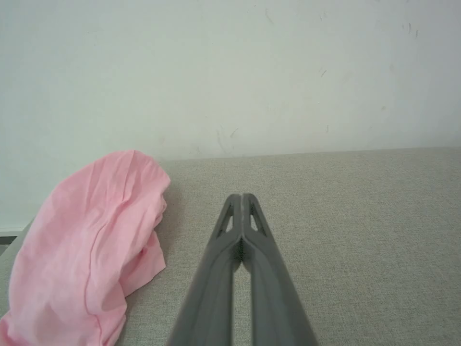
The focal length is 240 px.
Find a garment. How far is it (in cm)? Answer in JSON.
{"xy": [89, 257], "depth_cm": 20.3}
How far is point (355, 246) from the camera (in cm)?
25.4
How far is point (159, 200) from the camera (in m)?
0.269
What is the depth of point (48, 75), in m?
0.486
